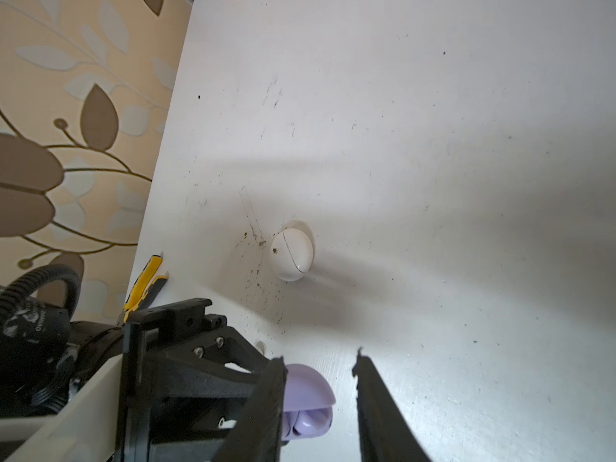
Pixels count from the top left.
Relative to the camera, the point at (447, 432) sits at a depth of 17.6cm.
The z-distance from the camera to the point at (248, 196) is 33.8cm.
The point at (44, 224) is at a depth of 47.4cm.
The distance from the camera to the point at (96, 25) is 48.0cm.
